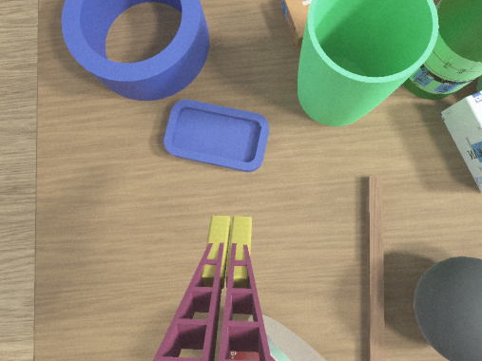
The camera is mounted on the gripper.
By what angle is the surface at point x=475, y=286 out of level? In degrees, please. 37
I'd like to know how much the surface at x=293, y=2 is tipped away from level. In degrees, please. 0
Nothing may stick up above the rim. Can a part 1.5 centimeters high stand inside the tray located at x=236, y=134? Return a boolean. False
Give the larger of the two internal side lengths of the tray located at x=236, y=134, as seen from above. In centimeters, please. 6.6
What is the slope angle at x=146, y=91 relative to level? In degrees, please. 90
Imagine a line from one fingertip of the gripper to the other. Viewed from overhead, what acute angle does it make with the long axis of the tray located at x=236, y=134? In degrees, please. 10
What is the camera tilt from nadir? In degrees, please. 6
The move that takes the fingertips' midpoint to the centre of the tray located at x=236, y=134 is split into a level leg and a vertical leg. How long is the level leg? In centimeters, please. 7.0
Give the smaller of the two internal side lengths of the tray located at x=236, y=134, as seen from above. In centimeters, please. 3.4
